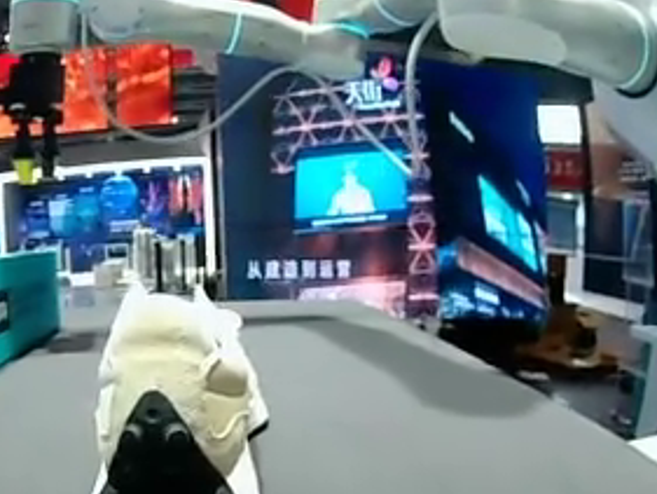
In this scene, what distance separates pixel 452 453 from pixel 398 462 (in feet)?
0.146

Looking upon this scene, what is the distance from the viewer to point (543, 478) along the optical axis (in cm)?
28.1

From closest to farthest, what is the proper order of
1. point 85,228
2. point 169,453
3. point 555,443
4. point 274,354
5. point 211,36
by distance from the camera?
point 169,453
point 555,443
point 274,354
point 211,36
point 85,228

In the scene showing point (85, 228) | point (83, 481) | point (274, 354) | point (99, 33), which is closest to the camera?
point (83, 481)

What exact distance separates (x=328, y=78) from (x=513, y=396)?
632 mm

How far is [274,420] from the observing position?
1.245 feet

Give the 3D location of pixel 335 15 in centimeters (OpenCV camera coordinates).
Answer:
(3.2, -40.4, 79.7)

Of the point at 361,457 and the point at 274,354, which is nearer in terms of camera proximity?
the point at 361,457

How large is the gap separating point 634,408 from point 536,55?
2.401 m

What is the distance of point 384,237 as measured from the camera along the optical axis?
2652 millimetres

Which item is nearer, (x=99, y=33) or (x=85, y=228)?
(x=99, y=33)

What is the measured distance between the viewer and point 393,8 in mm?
657

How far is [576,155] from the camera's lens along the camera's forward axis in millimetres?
5167

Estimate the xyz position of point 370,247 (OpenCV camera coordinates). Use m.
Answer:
(0.224, -0.005, 2.644)

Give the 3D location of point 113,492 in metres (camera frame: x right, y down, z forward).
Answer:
(-0.097, 0.112, 0.192)

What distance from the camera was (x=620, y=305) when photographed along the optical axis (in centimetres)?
473.4

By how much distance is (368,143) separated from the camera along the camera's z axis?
2.609 metres

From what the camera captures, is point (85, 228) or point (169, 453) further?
point (85, 228)

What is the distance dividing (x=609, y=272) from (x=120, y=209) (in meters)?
5.444

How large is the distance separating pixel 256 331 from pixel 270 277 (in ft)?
6.001

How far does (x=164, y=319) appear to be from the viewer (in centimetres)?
20.0

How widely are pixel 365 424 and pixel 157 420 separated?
0.753ft

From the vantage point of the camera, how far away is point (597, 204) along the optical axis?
4.985 metres
